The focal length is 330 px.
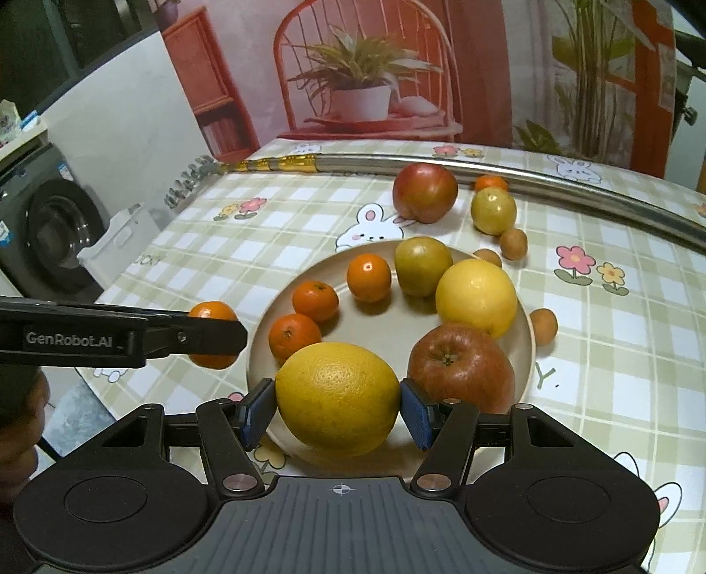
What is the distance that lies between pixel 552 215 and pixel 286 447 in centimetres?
34.0

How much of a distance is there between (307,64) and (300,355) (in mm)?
739

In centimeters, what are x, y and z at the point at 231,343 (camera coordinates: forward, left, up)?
(16.4, 5.6, -1.8)

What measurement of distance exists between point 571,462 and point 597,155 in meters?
0.741

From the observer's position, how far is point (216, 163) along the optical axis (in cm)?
59.7

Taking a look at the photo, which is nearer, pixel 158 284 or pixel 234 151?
pixel 158 284

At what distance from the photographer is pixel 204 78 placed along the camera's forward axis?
26.82 inches

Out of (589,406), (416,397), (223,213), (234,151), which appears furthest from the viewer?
(234,151)

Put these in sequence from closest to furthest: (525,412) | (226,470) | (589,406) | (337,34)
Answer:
(226,470)
(525,412)
(589,406)
(337,34)

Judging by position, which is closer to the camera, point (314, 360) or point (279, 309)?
point (314, 360)

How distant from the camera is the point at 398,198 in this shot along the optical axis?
32.0 centimetres

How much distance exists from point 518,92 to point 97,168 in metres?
1.603

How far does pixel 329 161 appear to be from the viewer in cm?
44.4

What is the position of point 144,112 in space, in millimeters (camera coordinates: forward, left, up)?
(1018, 817, 824)

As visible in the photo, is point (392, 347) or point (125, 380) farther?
point (125, 380)

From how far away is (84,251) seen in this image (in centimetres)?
100.9

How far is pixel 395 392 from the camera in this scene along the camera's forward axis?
129mm

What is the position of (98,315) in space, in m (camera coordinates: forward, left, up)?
(0.091, 0.083, -0.002)

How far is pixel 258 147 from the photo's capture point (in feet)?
2.725

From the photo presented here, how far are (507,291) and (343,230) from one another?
20.8 cm

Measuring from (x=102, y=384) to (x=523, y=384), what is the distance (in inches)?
15.25

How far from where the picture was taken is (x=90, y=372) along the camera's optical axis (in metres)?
0.304

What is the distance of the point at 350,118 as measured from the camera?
2.249 feet
